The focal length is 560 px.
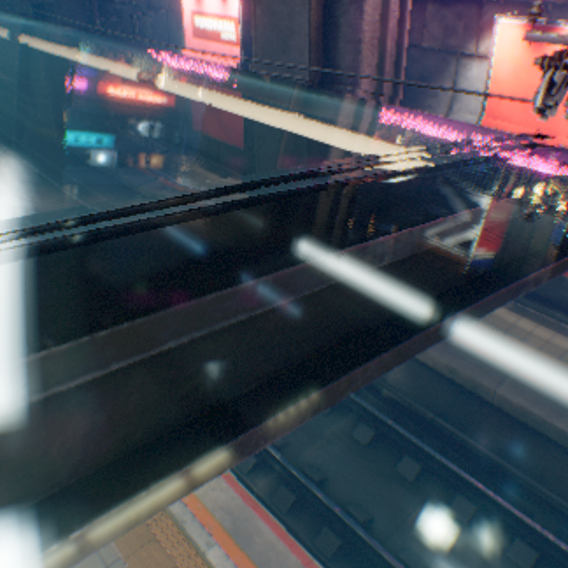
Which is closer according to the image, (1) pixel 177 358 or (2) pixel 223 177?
(1) pixel 177 358

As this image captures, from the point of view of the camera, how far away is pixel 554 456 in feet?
32.7

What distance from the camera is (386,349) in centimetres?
113

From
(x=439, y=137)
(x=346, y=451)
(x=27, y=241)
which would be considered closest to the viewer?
(x=27, y=241)

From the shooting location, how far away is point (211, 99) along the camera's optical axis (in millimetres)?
2940

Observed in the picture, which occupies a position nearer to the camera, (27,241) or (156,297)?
(156,297)

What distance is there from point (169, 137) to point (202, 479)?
2081 centimetres

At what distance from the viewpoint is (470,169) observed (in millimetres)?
1433

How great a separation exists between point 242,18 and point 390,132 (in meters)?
14.5

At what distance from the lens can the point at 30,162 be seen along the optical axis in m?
22.0

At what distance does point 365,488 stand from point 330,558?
1397 millimetres

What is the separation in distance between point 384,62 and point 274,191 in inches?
394

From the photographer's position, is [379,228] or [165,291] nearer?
[165,291]

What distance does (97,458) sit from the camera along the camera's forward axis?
31.7 inches

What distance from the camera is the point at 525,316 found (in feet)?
39.4

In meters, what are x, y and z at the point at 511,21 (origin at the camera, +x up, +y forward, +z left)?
(4.50, 9.43, -3.85)

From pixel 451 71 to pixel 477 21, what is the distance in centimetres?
109

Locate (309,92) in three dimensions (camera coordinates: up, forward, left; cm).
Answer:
(85, 239, -11)

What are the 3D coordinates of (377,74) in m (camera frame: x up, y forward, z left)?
(3.95, 10.25, -1.73)

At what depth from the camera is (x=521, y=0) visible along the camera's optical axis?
9.60 meters

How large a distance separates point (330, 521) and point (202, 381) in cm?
946

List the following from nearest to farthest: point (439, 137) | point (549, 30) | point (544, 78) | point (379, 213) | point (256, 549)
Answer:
point (379, 213) < point (439, 137) < point (544, 78) < point (256, 549) < point (549, 30)

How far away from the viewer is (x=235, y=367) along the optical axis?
941mm
